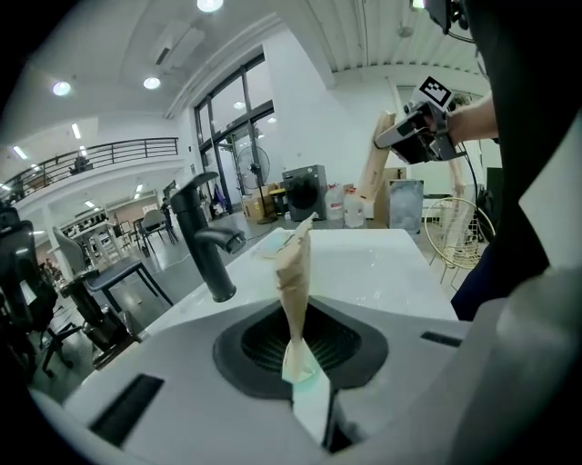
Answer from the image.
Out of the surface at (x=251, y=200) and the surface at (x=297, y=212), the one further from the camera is the surface at (x=251, y=200).
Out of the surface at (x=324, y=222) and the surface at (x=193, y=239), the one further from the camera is the surface at (x=324, y=222).
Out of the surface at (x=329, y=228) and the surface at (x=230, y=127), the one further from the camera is the surface at (x=230, y=127).
